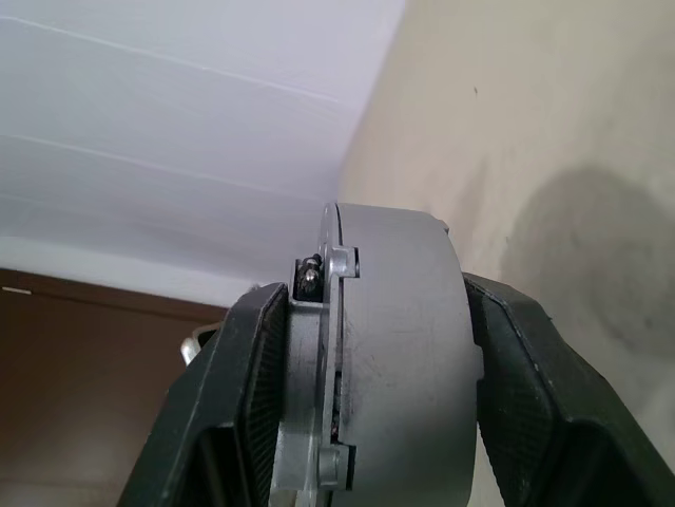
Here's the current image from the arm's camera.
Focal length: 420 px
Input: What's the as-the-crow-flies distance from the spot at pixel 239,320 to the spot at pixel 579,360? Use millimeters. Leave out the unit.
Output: 57
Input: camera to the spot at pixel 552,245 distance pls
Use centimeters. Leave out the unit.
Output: 18.1
